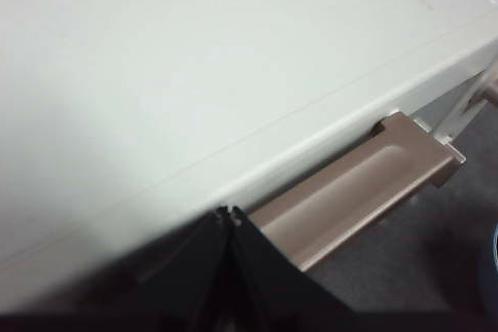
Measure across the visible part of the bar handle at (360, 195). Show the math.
True size ≈ 2.5 cm
Endpoints: (335, 160), (377, 218)
Apparent size = √((377 − 335)² + (218 − 160)²) = 72 px
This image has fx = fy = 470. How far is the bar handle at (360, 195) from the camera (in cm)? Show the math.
Distance = focal length × true size ÷ apparent size = 470 × 2.5 ÷ 72 = 16.3 cm
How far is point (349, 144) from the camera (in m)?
0.18
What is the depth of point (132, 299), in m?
0.08
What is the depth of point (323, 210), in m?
0.15
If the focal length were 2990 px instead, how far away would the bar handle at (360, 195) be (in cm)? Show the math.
Distance = focal length × true size ÷ apparent size = 2990 × 2.5 ÷ 72 = 103.8 cm
